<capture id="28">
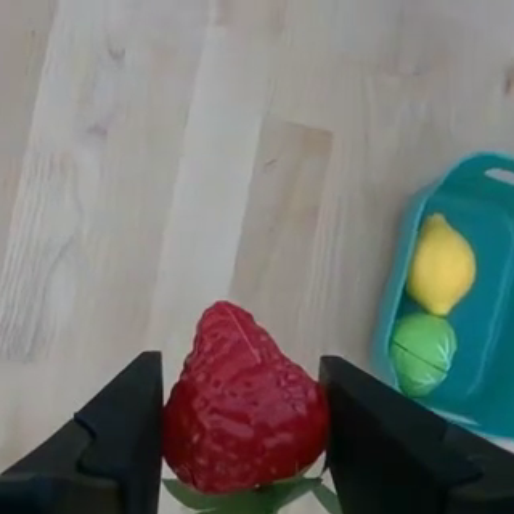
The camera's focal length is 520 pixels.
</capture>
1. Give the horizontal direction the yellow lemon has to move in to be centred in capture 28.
left
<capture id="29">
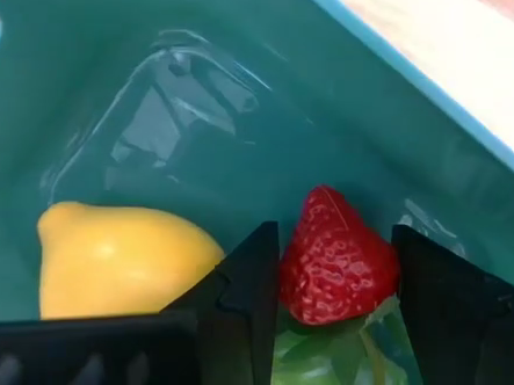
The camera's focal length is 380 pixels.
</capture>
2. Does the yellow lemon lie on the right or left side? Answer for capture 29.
left
